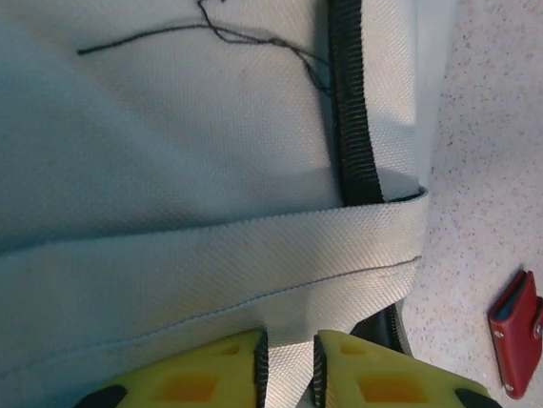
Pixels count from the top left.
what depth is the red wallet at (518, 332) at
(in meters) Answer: 0.32m
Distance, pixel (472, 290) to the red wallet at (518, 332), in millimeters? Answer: 74mm
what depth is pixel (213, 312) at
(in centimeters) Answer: 8cm
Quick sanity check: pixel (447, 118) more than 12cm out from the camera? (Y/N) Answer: Y
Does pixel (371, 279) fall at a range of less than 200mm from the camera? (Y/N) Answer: Y
